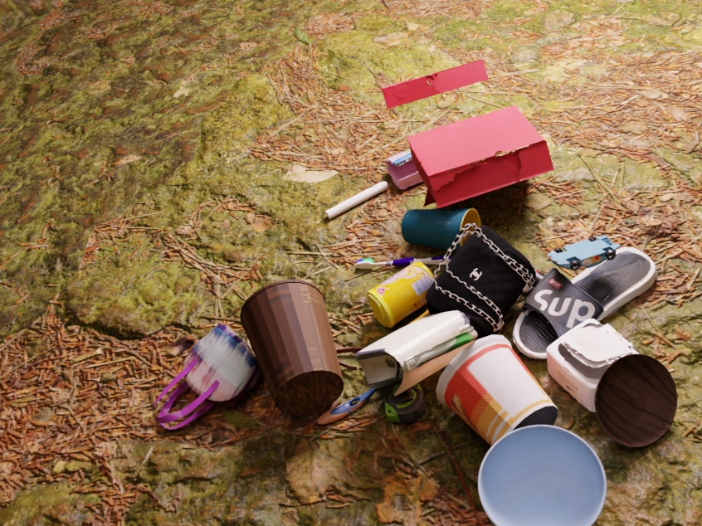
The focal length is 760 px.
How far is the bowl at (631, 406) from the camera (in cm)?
98.6
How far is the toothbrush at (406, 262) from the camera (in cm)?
129.7
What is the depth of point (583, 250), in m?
1.14
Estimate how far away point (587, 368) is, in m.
0.99
